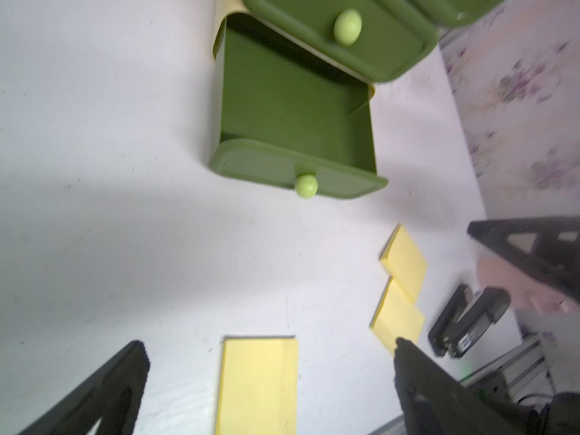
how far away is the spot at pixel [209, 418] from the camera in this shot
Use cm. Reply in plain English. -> That's 19 cm.
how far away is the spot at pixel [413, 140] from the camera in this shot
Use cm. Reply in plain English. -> That's 48 cm.
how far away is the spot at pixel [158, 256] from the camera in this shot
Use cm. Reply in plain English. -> That's 20 cm.
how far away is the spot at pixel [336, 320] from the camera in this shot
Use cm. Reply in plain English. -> That's 28 cm.
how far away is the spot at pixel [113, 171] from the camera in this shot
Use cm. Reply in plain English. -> That's 19 cm.
